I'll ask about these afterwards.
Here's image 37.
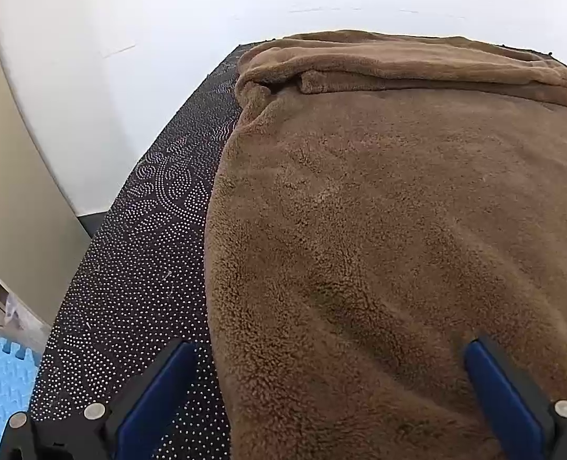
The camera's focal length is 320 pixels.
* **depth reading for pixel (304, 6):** 55.4 cm
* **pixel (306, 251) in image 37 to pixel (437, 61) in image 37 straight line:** 26.1 cm
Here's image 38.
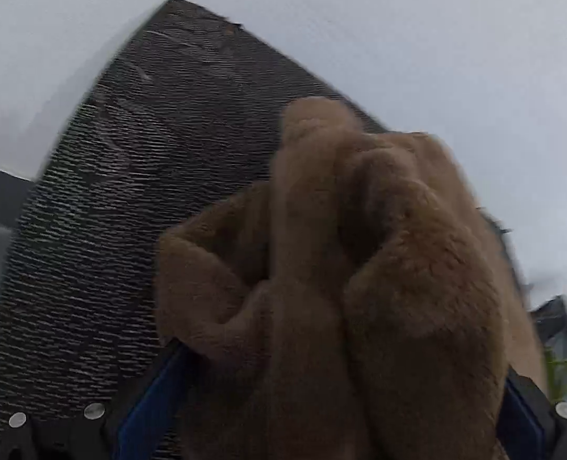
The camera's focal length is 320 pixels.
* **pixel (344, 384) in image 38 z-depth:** 7.7 cm
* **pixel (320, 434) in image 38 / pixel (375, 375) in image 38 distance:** 2.2 cm
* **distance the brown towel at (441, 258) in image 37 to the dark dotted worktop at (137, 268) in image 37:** 15.4 cm
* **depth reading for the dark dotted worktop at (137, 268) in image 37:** 16.8 cm
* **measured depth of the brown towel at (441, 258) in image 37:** 12.6 cm
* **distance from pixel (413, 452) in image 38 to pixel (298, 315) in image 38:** 4.9 cm
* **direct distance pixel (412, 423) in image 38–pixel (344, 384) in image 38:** 2.1 cm
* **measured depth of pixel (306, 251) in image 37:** 14.1 cm
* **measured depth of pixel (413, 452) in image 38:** 6.3 cm
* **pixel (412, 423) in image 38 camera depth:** 6.5 cm
